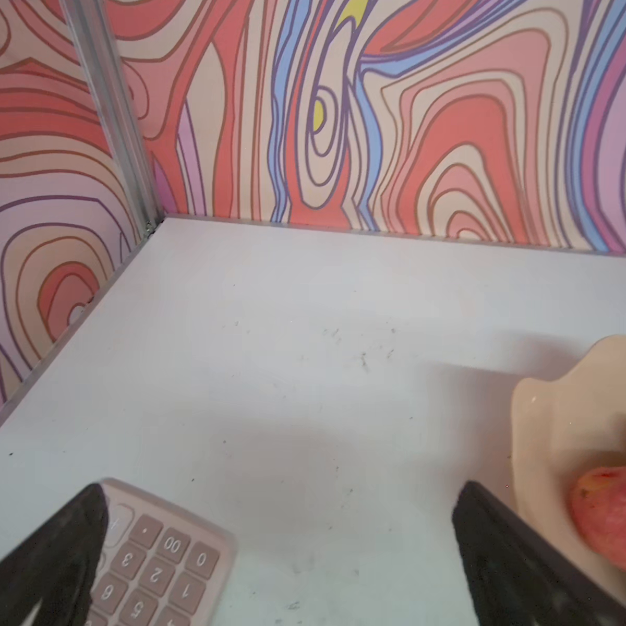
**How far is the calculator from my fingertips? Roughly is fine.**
Around 177 millimetres to the calculator.

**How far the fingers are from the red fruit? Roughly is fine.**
The red fruit is 227 millimetres away.

